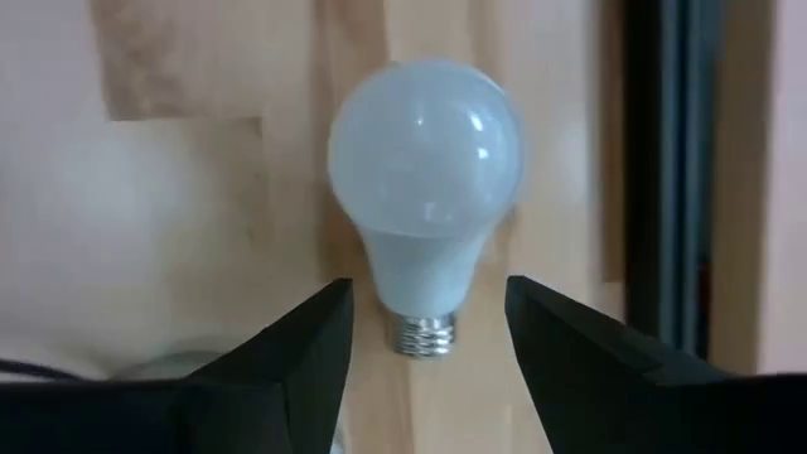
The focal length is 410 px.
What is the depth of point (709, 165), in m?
0.209
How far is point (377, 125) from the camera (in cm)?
11.6
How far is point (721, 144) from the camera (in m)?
0.206
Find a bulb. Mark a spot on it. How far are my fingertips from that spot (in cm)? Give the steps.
Where the fingertips would meet: at (441, 295), depth ~ 10.9 cm
Bulb: at (424, 144), depth ~ 11.4 cm
Ahead = object depth - fingertip depth = 11.4 - 10.9 = 0.5 cm
Right of the fingertips ~ -0.4 cm
Down from the fingertips ~ -4.1 cm
Total distance = sqrt(ahead**2 + right**2 + down**2) = sqrt(0.5**2 + (-0.4)**2 + (-4.1)**2) = 4.1 cm
